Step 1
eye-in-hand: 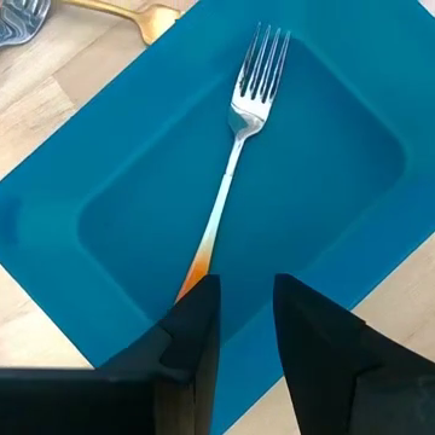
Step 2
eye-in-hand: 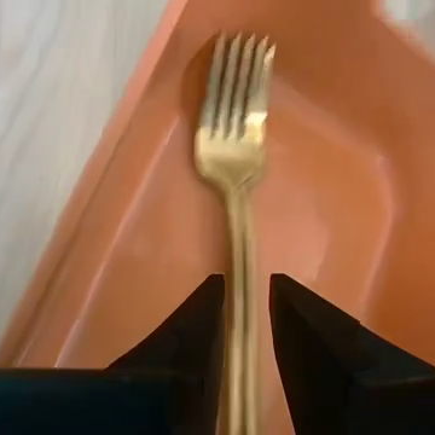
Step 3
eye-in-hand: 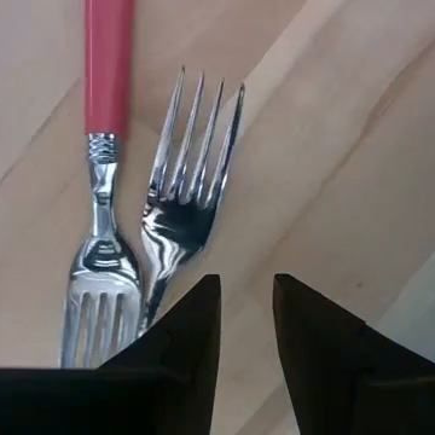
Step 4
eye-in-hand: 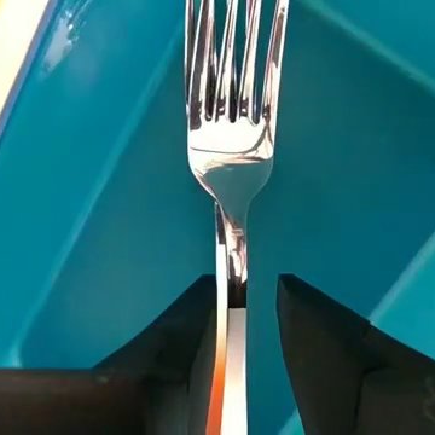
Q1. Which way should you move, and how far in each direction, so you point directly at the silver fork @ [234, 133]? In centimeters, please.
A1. 0.3 centimetres left, 4.1 centimetres up.

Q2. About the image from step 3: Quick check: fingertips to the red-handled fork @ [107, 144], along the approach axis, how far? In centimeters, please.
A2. 4.0 centimetres.

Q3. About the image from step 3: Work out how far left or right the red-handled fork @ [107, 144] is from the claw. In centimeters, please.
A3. 4.6 centimetres left.

